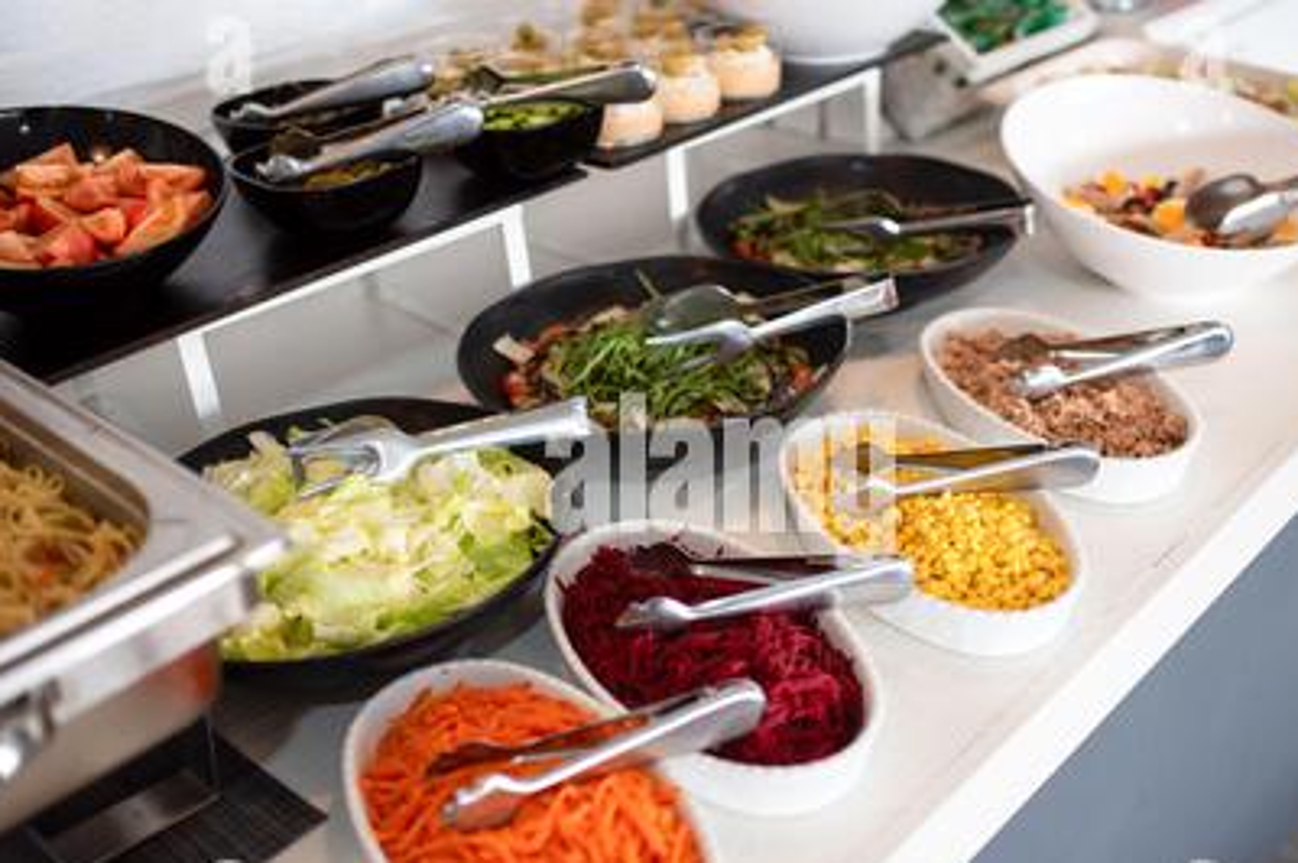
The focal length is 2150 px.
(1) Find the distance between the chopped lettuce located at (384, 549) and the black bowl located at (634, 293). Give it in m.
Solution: 0.47
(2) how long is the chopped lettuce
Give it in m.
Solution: 0.24
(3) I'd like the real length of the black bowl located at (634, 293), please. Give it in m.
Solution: 0.32
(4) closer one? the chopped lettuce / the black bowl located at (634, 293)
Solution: chopped lettuce
